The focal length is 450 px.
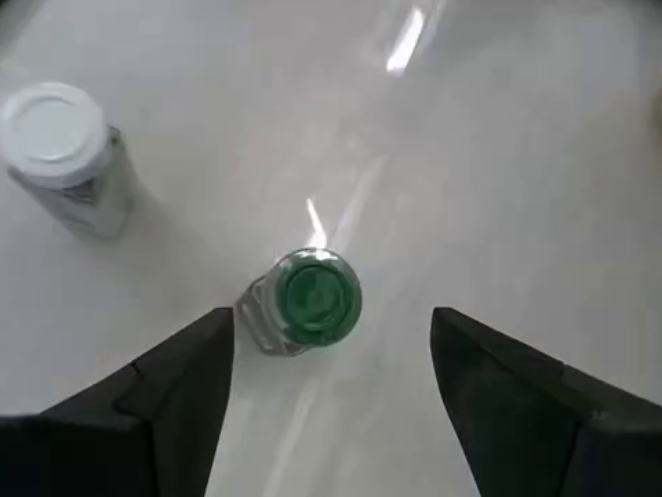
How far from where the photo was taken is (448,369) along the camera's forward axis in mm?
98

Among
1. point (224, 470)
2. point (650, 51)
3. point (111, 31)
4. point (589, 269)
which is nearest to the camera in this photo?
point (224, 470)

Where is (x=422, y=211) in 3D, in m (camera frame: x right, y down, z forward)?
(0.069, -0.028, 0.345)

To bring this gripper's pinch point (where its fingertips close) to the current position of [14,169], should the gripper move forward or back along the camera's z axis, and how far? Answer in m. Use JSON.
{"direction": "forward", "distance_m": 0.067}

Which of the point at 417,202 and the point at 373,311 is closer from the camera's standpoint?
the point at 373,311

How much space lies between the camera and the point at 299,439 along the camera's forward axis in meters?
0.287

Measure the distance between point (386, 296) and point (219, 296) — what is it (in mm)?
118

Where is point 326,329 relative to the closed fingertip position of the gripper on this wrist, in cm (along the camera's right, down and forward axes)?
(-0.4, 1.4, 7.9)

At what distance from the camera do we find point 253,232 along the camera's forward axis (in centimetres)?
30.5

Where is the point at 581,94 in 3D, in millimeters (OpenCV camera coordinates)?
(222, -137, 414)

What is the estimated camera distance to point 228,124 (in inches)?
12.41

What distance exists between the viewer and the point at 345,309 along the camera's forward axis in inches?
7.53

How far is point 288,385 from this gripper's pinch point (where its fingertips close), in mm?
197

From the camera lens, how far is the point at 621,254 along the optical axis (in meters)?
0.390

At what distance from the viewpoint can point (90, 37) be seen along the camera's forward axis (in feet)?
0.981

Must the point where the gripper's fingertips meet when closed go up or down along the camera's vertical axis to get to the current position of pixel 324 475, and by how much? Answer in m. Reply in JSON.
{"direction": "down", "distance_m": 0.127}

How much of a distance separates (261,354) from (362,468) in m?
0.101

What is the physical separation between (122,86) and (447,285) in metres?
0.272

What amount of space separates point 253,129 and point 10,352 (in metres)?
0.212

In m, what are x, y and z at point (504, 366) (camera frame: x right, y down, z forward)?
(0.029, 0.020, 0.078)

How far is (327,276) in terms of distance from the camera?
0.190 metres

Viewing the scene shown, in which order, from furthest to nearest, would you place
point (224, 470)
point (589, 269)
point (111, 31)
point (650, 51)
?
point (650, 51) > point (589, 269) > point (111, 31) > point (224, 470)

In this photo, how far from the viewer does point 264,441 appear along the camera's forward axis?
0.280 m

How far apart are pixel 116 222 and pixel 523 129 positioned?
32.9 centimetres

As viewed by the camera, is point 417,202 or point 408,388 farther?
point 417,202

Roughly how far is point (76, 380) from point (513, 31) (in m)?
0.442

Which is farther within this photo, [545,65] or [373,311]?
[545,65]
